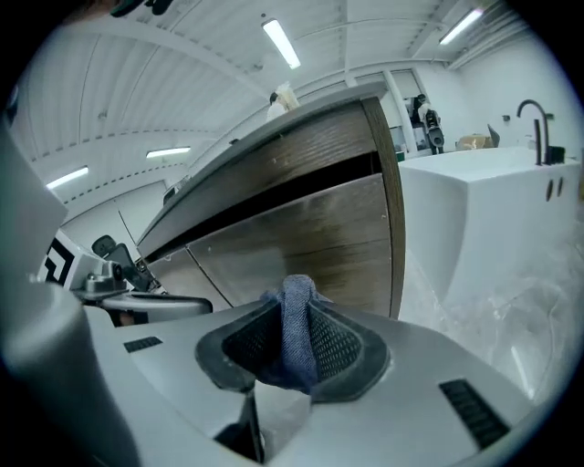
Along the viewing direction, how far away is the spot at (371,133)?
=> 10.8 cm
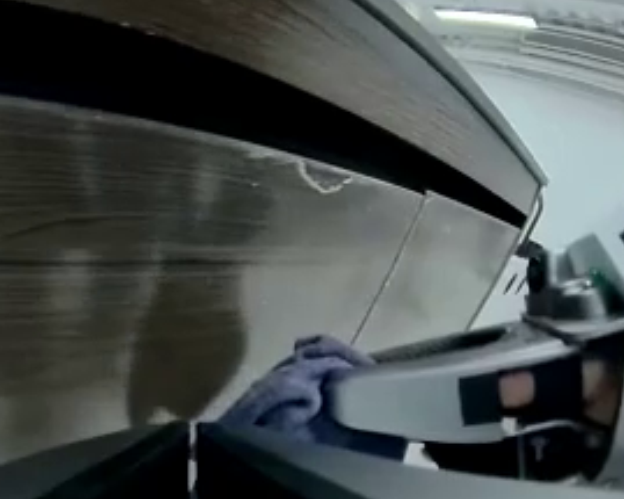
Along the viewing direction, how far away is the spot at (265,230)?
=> 18.3 cm
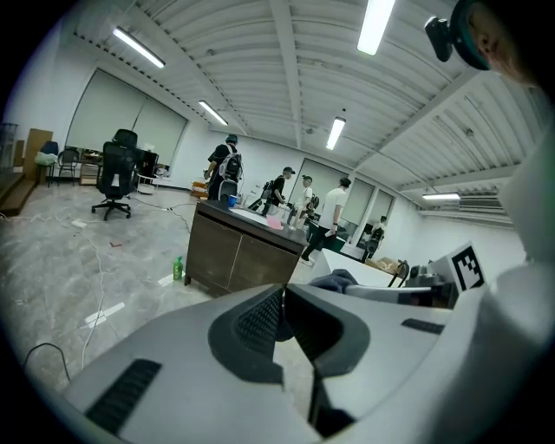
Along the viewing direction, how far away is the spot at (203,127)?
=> 394.3 cm
